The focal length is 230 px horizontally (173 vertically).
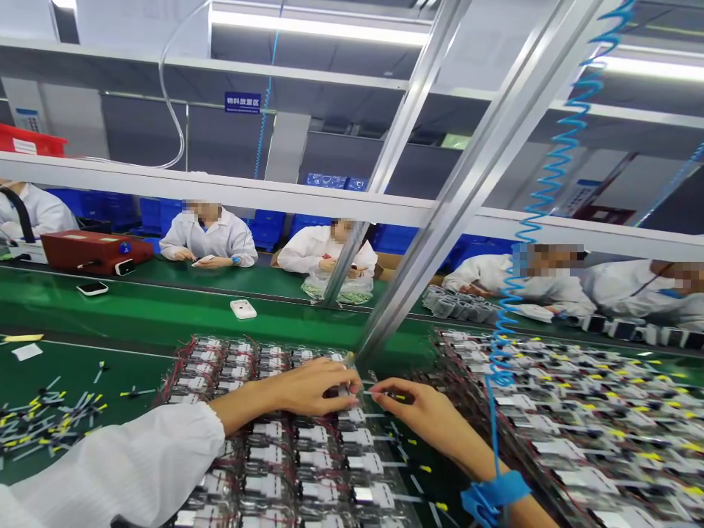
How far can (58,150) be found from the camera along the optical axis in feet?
1.160

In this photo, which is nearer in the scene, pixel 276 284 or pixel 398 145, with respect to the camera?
pixel 398 145

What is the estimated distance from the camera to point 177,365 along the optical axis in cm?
29.8

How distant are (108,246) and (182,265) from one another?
0.338 meters

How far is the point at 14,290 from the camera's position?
570mm

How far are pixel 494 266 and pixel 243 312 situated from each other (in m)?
1.433

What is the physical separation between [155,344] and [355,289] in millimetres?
761

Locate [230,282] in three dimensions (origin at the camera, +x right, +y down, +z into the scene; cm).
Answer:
(-53.6, 11.1, 94.6)

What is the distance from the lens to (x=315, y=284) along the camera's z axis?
895mm

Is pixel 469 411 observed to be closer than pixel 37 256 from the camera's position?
Yes

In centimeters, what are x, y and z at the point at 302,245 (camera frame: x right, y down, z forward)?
(-23.3, -11.9, 111.5)

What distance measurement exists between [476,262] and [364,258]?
717 millimetres

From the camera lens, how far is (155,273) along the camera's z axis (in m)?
0.771

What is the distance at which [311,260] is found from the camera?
1.022 m

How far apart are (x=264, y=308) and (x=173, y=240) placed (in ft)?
2.408

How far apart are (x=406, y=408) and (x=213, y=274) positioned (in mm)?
952

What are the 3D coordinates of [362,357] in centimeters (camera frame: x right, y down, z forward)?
(1.9, 25.6, 50.9)

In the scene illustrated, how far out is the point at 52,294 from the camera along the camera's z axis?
623mm

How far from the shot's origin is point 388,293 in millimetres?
454

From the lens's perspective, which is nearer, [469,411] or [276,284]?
[469,411]

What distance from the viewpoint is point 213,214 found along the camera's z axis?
3.133ft
